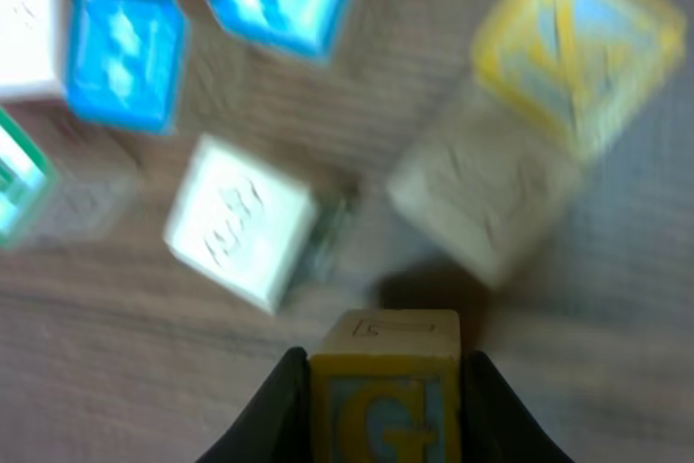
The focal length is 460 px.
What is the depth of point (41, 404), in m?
0.160
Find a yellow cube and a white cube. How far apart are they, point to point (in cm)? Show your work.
Yellow cube: pixel (580, 37), depth: about 8.7 cm
White cube: pixel (244, 223), depth: about 10.6 cm
Difference in the image plane: about 7.9 cm
Depth difference = 10.6 - 8.7 = 1.9 cm
Distance = sqrt(difference in the image plane^2 + depth difference^2) = sqrt(7.9^2 + 1.9^2) = 8.1 cm
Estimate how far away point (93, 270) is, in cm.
15.2
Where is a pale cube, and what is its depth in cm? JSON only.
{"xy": [488, 198], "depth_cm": 9.2}
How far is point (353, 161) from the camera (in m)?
0.131
